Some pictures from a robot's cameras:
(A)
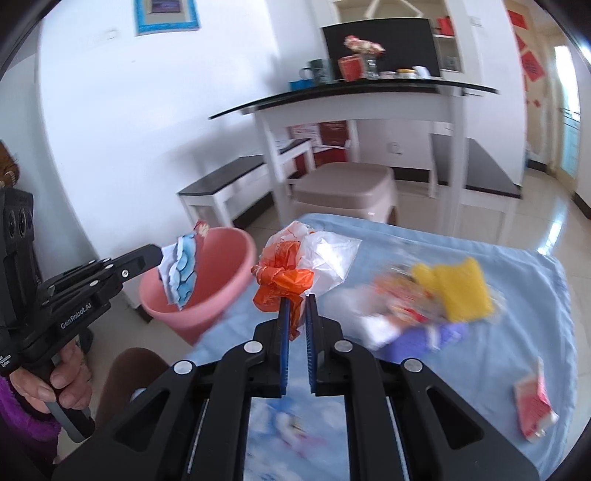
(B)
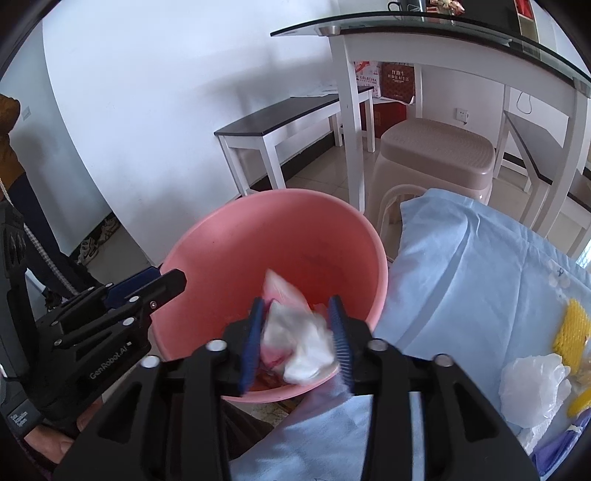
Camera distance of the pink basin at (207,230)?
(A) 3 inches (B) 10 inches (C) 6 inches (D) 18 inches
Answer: B
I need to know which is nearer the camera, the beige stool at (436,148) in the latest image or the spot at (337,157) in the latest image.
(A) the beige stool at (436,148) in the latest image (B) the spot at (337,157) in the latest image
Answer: A
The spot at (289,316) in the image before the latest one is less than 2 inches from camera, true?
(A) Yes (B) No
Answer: B
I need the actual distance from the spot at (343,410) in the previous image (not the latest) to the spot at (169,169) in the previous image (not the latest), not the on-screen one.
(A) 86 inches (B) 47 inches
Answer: B
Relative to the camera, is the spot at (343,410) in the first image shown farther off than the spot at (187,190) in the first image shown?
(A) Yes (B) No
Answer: B
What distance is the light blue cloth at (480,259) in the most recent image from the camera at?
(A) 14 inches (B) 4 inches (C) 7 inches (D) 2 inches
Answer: C
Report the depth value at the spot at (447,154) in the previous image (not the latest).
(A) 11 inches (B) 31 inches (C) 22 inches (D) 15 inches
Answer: B
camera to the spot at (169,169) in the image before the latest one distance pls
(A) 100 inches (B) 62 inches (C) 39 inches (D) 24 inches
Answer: C
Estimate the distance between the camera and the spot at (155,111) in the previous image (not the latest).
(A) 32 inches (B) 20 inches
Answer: A
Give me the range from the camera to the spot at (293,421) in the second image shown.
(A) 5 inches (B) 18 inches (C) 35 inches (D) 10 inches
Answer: A
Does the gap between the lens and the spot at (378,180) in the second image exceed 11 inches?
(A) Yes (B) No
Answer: A
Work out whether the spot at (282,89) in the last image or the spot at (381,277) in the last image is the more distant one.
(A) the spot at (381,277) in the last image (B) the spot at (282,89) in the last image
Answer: B
